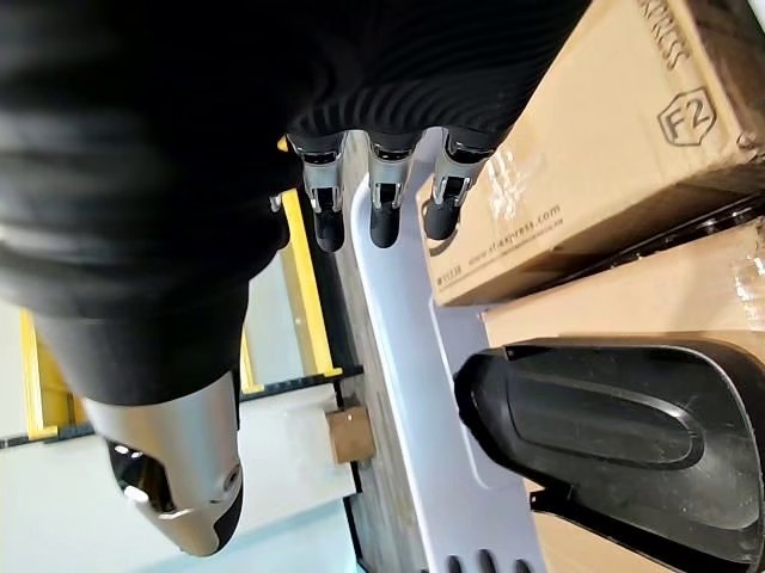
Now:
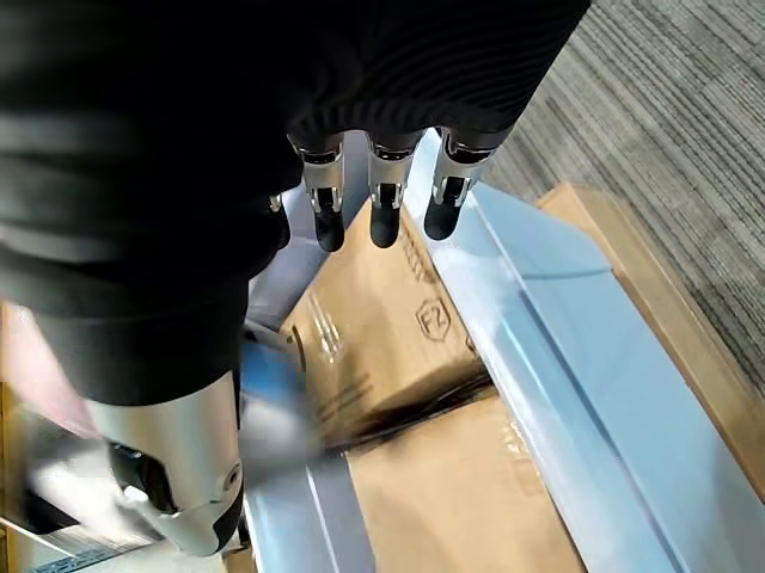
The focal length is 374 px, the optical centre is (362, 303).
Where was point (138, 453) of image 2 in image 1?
on the gripper
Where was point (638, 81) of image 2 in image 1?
out of view
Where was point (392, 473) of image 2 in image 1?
[552, 325]
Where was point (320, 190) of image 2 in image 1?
on the gripper
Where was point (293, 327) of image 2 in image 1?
hidden
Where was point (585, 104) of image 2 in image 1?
out of view
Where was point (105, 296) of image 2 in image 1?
on the gripper
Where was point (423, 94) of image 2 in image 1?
on the gripper
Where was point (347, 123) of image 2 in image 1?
on the gripper
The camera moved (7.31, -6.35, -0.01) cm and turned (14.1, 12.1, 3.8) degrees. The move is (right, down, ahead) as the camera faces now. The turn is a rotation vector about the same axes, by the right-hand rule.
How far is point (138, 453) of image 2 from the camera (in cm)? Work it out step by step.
Same point in image 1: it moves with the camera, so can't triangulate
Depth ≈ 7.2 cm
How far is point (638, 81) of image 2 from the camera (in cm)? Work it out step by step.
Same point in image 1: out of view, so can't triangulate
Depth ≈ 50.1 cm
